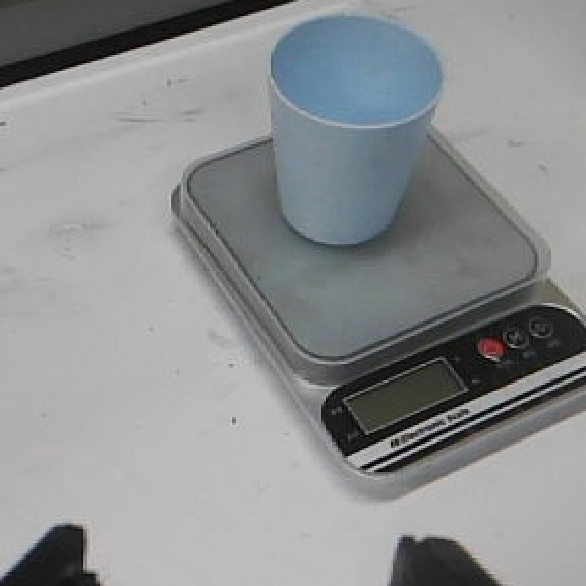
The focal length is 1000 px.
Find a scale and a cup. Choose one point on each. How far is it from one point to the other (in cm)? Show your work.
Scale: pixel (426, 344), depth ~ 46.2 cm
Cup: pixel (353, 80), depth ~ 45.8 cm
Gap in the image plane ~ 12.6 cm
Depth gap = 46.2 - 45.8 = 0.4 cm
Straight-line distance = sqrt(gap in the image plane**2 + depth gap**2) = sqrt(12.6**2 + 0.4**2) = 12.6 cm
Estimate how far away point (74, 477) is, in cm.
44.0
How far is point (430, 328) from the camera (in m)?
0.455
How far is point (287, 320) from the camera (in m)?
0.451
